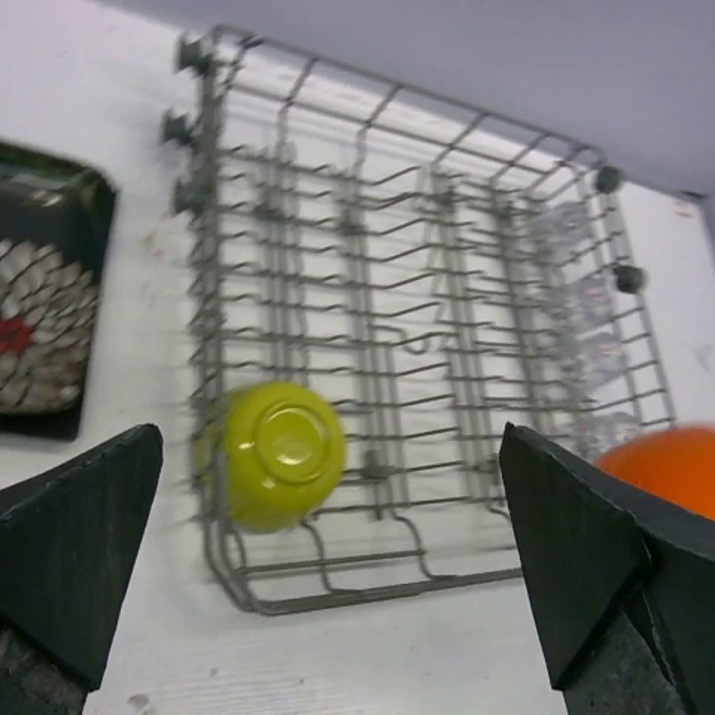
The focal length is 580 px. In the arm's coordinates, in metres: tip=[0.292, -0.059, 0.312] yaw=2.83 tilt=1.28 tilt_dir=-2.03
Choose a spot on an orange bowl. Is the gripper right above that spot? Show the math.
Orange bowl: pixel (702, 468)
Where the gripper would land: (144, 551)
Offset right in the image: about 0.132 m
Offset up in the image: about 0.007 m
Image right, in the arm's axes = (cos(yaw), sin(yaw)) = (cos(2.83), sin(2.83)) = (-0.952, 0.307)
Image up, in the arm's axes = (-sin(yaw), cos(yaw)) = (-0.307, -0.952)
Move = offset right * image right + offset up * image up = 0.132 * (-0.952, 0.307) + 0.007 * (-0.307, -0.952) = (-0.128, 0.034) m
Target = tip + move = (0.292, -0.059) + (-0.128, 0.034) = (0.164, -0.025) m
Length of the move = sqrt((-0.128)^2 + 0.034^2) = 0.132 m
Lined up (within 0.02 m)? 0.132 >= 0.02, so no
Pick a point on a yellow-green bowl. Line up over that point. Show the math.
Yellow-green bowl: pixel (282, 443)
Where the gripper would land: (144, 551)
Offset right in the image: about 0.074 m
Offset up in the image: about 0.070 m
Image right, in the arm's axes = (cos(yaw), sin(yaw)) = (cos(2.83), sin(2.83)) = (-0.952, 0.307)
Image up, in the arm's axes = (-sin(yaw), cos(yaw)) = (-0.307, -0.952)
Move = offset right * image right + offset up * image up = 0.074 * (-0.952, 0.307) + 0.070 * (-0.307, -0.952) = (-0.092, -0.044) m
Target = tip + move = (0.292, -0.059) + (-0.092, -0.044) = (0.200, -0.103) m
Length of the move = sqrt((-0.092)^2 + (-0.044)^2) = 0.102 m
Lined up already (within 0.02 m)? 0.102 >= 0.02, so no
